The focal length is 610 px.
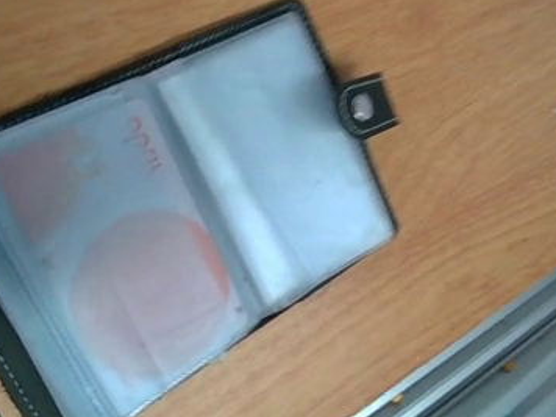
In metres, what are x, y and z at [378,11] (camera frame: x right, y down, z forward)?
(0.043, -0.083, 0.260)

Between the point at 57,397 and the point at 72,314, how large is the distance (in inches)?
1.01

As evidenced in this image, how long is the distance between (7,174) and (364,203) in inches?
4.99

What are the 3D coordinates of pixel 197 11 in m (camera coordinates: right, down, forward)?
(-0.029, -0.070, 0.219)

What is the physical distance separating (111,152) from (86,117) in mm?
13

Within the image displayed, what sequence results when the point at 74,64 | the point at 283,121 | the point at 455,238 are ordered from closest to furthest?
the point at 74,64, the point at 283,121, the point at 455,238

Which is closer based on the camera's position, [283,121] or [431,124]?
[283,121]

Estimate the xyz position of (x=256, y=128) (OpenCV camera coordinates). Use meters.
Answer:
(-0.008, -0.028, 0.218)

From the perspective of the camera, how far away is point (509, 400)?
0.967 ft

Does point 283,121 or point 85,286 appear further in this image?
point 283,121

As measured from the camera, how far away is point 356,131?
0.710 ft

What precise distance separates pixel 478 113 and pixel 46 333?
0.212 meters

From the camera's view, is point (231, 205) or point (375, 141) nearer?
point (231, 205)

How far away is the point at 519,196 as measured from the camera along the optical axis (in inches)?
11.85

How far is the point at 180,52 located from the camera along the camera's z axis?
0.692 feet

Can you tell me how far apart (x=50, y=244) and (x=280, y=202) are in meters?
0.081

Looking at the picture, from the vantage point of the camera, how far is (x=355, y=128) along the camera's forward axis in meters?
0.216

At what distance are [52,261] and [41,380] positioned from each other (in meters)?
0.037

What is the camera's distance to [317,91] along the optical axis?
22.8cm

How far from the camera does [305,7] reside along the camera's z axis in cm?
23.9

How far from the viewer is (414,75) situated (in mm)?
269

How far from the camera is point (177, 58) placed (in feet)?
0.689

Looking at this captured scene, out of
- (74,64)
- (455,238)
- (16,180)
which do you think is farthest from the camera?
(455,238)
